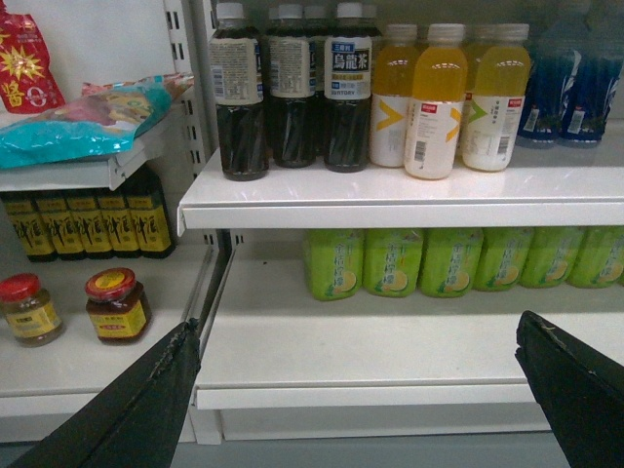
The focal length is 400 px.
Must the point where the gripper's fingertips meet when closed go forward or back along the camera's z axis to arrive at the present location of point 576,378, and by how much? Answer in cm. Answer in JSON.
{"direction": "back", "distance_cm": 2.0}

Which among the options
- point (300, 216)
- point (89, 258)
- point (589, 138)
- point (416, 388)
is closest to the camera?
point (300, 216)

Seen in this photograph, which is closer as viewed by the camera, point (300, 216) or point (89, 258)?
point (300, 216)

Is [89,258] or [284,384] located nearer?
[284,384]

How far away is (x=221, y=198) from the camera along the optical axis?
1.628 ft

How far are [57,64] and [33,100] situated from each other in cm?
8.1

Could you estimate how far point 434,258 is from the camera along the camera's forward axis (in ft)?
2.244

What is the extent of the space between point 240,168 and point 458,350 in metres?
0.437

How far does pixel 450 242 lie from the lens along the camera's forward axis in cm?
66.4

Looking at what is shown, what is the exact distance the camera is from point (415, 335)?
649 mm

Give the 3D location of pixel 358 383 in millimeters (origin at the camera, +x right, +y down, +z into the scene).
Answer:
(60, 210, 579)

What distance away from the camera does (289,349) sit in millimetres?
631

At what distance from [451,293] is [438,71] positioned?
1.313 feet

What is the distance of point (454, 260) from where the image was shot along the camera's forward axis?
26.73 inches

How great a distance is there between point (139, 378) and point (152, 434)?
0.46 inches

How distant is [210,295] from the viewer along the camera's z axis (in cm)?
77.0

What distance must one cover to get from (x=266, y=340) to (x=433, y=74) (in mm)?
464

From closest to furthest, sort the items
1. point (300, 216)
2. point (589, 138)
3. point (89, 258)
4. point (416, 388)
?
point (300, 216) < point (416, 388) < point (589, 138) < point (89, 258)

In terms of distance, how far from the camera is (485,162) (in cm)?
55.2

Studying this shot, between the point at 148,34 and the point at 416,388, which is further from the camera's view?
the point at 148,34

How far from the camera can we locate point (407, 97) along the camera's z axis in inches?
20.57

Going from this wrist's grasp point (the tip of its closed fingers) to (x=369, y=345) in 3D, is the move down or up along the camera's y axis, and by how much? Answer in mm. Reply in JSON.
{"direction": "down", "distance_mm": 146}

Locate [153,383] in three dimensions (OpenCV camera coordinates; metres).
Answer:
(-0.032, 0.028, 0.077)

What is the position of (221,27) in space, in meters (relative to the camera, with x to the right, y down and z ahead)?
(-0.115, -0.258, 0.471)

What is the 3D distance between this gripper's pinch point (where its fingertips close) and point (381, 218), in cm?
39.6

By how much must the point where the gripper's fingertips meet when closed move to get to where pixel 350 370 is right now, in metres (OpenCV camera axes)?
(0.041, 0.173, 0.493)

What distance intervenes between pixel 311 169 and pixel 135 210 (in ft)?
1.378
